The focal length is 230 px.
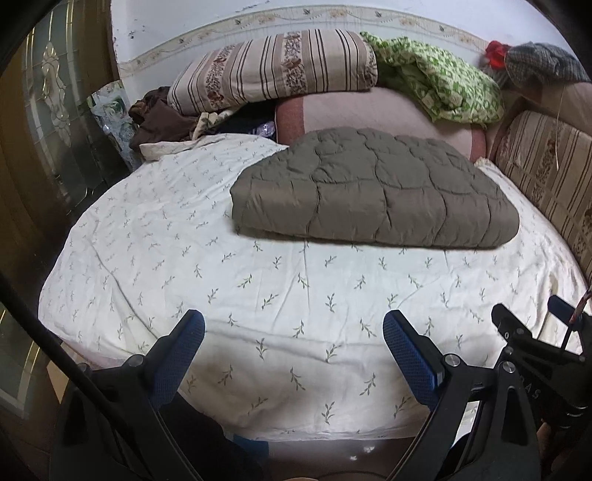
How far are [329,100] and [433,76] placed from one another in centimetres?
36.2

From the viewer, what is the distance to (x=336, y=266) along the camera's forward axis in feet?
1.043

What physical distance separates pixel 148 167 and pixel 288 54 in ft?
2.037

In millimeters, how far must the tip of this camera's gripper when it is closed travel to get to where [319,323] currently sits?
135

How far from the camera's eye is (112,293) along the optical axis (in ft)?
0.885

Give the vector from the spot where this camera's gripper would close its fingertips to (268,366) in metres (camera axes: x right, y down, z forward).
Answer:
(-0.028, 0.093, 0.089)

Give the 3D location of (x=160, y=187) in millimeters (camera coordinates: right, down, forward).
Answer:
(-385, -171, 557)

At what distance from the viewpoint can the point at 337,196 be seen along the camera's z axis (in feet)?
0.988

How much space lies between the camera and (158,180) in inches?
23.39

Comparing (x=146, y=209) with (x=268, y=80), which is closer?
(x=146, y=209)

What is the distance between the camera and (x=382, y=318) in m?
0.247

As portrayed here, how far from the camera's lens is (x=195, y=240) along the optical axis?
0.368m

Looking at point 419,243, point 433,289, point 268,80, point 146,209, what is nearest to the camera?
point 433,289

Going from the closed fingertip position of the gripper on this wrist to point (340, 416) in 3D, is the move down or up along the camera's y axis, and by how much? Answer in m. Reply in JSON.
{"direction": "down", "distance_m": 0.138}

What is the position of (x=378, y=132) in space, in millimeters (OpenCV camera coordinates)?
(194, -266, 453)

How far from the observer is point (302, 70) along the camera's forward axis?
56.4cm

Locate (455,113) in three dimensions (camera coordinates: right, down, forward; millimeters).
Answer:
(507, -423, 490)

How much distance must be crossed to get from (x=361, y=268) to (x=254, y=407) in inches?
8.91

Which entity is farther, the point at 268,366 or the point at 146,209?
the point at 146,209

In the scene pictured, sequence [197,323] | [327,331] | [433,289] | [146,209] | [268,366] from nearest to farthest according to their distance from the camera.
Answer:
[197,323] < [268,366] < [327,331] < [433,289] < [146,209]

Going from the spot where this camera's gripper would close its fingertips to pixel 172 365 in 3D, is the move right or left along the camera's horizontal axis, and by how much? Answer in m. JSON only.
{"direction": "left", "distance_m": 0.049}

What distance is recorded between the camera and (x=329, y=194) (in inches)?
11.91

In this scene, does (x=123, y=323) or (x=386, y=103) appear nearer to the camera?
(x=123, y=323)

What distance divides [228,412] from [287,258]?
227 mm

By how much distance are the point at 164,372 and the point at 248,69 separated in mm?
831

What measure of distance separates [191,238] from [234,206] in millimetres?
109

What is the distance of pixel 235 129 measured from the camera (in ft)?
2.431
